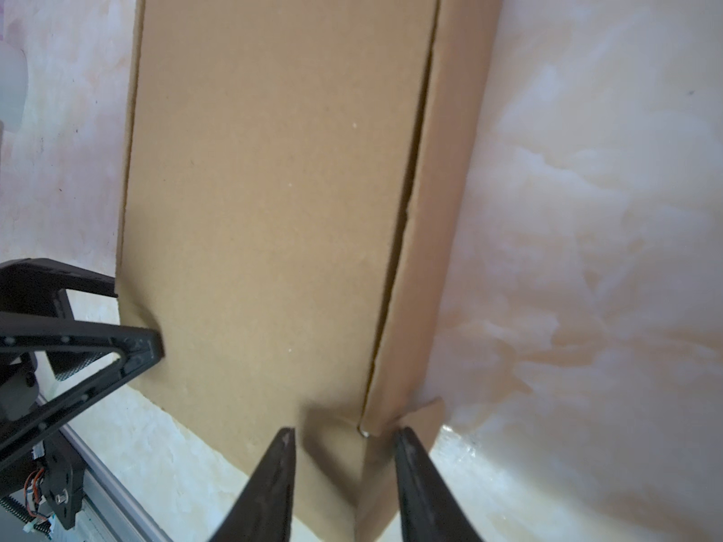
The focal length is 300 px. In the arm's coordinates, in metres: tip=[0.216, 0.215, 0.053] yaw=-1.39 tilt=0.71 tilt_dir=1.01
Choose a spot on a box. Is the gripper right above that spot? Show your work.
Box: at (307, 108)
Where the gripper would land: (339, 445)
Gap right in the image ≈ -0.008 m
Gap up in the image ≈ 0.098 m
Image right, in the arm's axes = (cos(yaw), sin(yaw)) = (cos(-1.39), sin(-1.39)) = (0.180, -0.984)
Image up, in the arm's axes = (-sin(yaw), cos(yaw)) = (0.984, 0.180)
Move = gap right * image right + gap up * image up = -0.008 * (0.180, -0.984) + 0.098 * (0.984, 0.180) = (0.095, 0.026) m
New position = tip + move = (0.216, 0.215) + (0.095, 0.026) = (0.311, 0.241) m
Length of the move = sqrt(0.095^2 + 0.026^2) = 0.098 m
Lined up (within 0.02 m)? 0.098 >= 0.02, so no
